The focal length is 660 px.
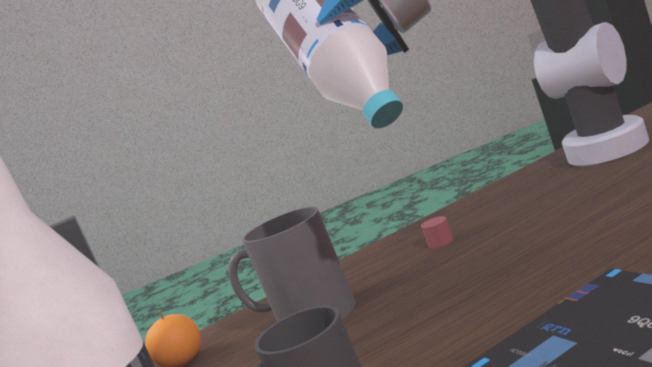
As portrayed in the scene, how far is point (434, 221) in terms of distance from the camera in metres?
0.784

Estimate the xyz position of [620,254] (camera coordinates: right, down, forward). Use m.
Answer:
(0.259, 0.063, 0.578)

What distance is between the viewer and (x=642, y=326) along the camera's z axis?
1.375ft

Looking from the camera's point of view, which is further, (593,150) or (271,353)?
(593,150)

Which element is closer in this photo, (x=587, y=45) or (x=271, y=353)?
(x=271, y=353)

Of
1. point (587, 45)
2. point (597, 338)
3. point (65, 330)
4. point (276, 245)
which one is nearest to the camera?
point (65, 330)

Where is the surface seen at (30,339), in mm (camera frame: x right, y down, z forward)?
(-135, 71, 300)

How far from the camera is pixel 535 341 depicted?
0.450 meters

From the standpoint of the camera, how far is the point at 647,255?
1.827 ft

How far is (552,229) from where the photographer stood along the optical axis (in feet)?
2.276

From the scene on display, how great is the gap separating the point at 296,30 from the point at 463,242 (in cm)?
34.0

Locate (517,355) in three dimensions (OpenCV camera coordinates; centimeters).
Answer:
(12.9, 11.6, 44.3)

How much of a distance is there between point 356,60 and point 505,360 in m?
0.249

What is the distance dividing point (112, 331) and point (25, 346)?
4.0 centimetres

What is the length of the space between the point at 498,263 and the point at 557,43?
327 mm

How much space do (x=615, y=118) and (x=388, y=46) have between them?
40.3 cm

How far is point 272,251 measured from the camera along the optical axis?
2.155 ft

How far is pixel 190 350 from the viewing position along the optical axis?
70.8 centimetres

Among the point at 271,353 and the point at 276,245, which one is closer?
the point at 271,353

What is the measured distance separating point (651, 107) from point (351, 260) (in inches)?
21.20

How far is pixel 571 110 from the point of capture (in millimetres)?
860

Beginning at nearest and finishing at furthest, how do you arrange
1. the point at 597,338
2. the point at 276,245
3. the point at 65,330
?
1. the point at 65,330
2. the point at 597,338
3. the point at 276,245

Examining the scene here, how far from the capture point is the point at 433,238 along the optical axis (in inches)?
30.38
